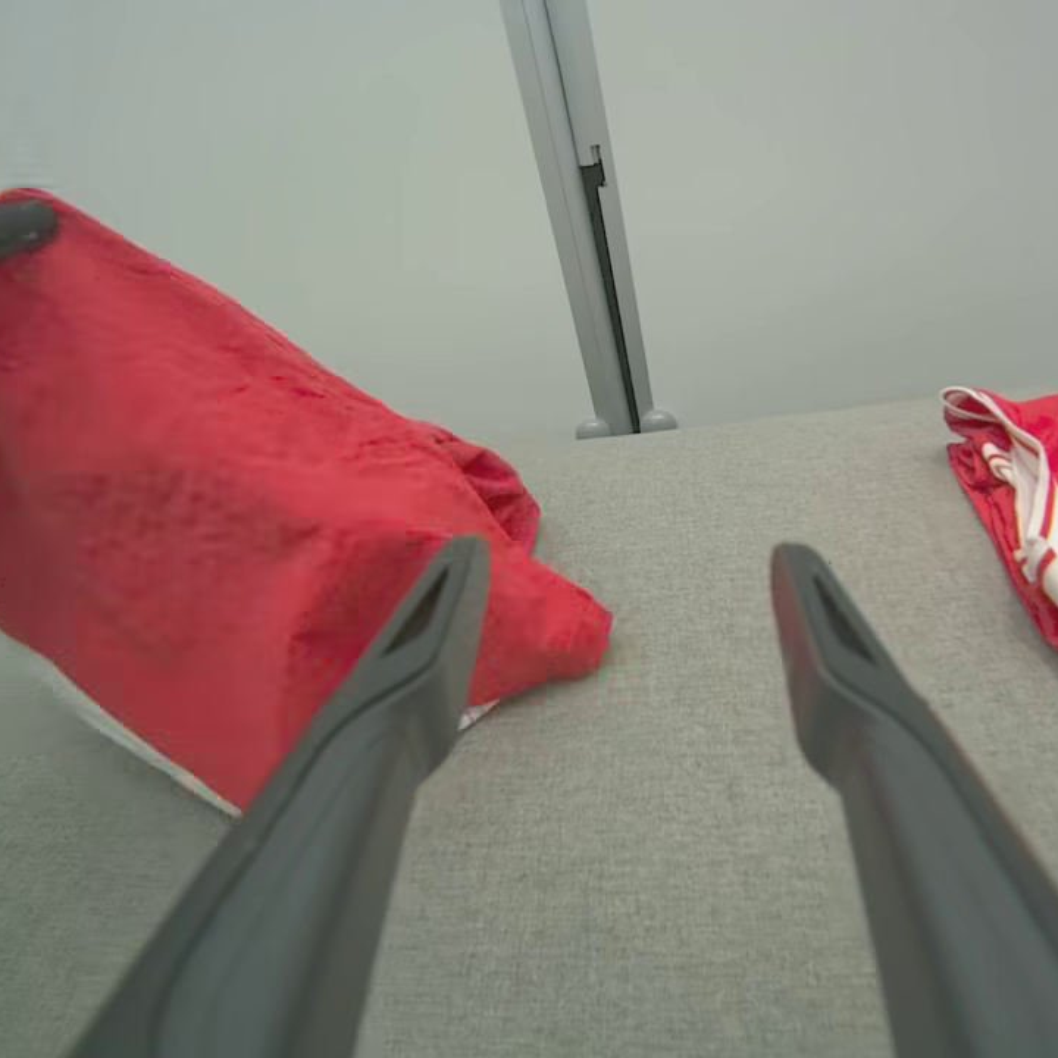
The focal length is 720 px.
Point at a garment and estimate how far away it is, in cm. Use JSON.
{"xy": [185, 498], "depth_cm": 20.7}
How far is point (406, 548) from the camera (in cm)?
22.9
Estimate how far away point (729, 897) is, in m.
0.20
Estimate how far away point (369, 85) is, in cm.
62.1
